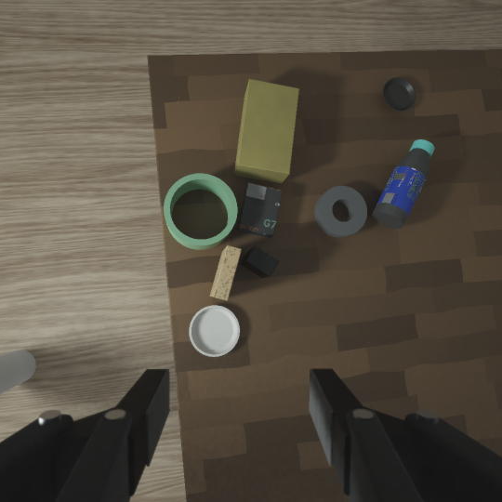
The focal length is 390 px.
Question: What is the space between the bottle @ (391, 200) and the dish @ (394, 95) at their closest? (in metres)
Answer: roughly 0.05 m

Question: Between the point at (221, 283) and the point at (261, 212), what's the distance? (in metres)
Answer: roughly 0.12 m

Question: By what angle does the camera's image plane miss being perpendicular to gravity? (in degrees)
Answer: roughly 11°

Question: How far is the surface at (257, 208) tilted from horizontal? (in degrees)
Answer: roughly 0°

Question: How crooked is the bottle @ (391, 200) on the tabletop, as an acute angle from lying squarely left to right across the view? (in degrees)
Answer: roughly 61°

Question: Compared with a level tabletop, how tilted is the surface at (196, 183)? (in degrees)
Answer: roughly 89°

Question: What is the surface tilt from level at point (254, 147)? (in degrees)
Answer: roughly 0°

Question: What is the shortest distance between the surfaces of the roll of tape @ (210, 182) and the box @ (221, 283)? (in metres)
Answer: roughly 0.01 m

